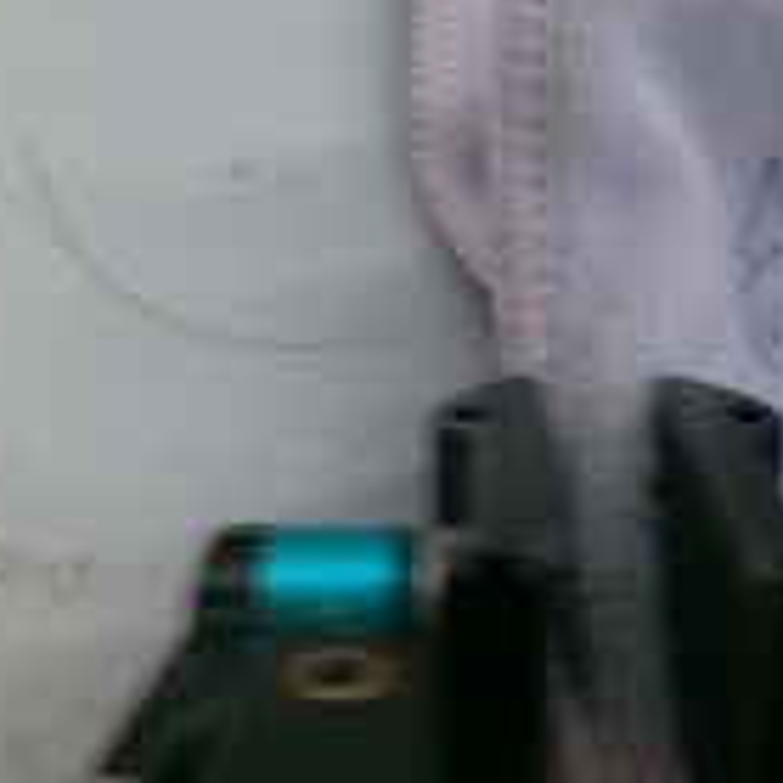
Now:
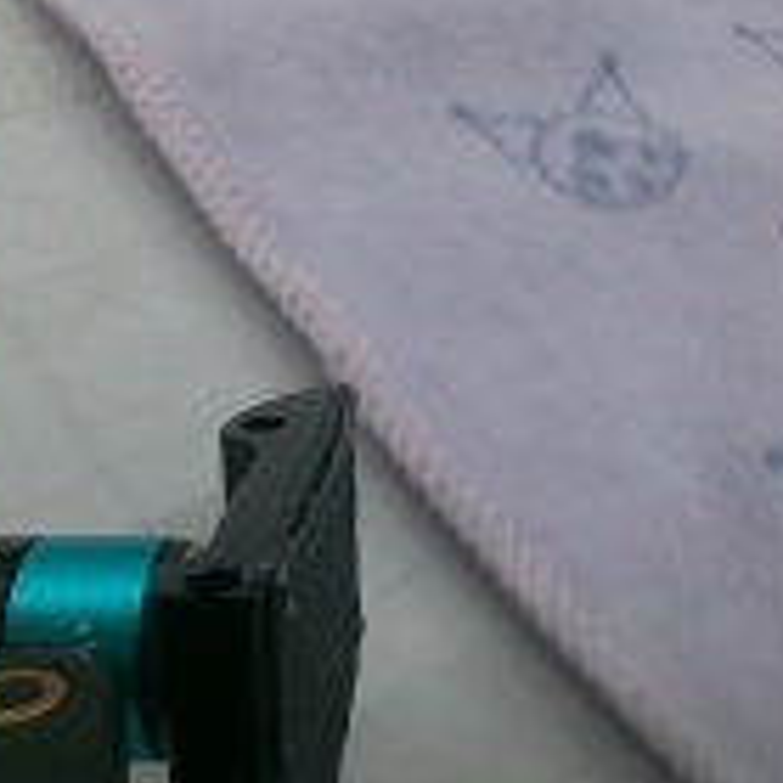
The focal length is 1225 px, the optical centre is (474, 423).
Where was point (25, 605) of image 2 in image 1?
on the gripper
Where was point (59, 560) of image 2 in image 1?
on the gripper
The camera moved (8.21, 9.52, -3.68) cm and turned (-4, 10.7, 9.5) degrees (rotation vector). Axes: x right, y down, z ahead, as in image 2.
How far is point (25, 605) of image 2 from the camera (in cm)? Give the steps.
In image 1: it moves with the camera, so can't triangulate
Estimated depth ~ 7.4 cm
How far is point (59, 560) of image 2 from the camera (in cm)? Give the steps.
In image 1: it moves with the camera, so can't triangulate
Estimated depth ~ 7.7 cm
